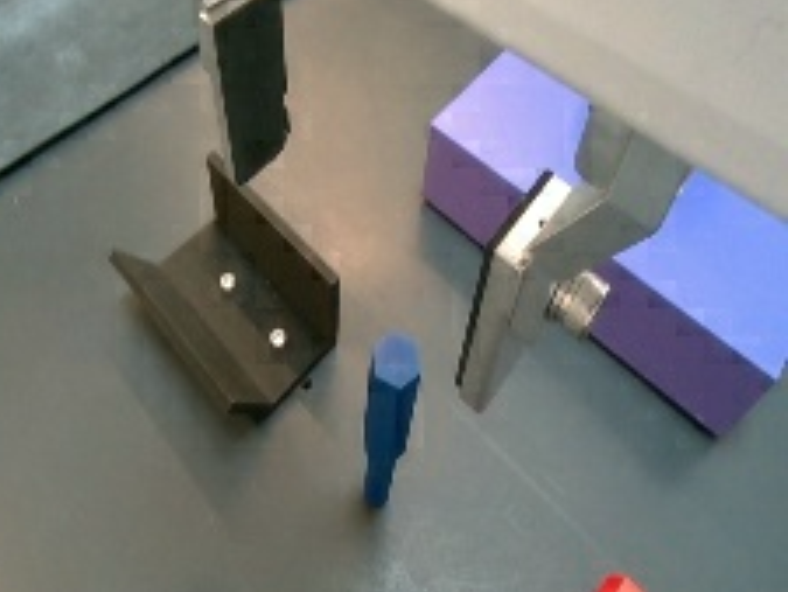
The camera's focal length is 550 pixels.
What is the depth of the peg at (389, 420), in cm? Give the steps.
Real size ≈ 2.3 cm
Opposite edges: (364, 418), (413, 422)
Size in pixels = √((413 − 364)² + (422 − 418)²) = 49 px
Distance = focal length × real size / size in pixels = 550 × 2.3 / 49 = 25.8 cm
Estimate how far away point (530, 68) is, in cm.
40.3
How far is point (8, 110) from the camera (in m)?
0.426
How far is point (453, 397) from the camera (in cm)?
34.3
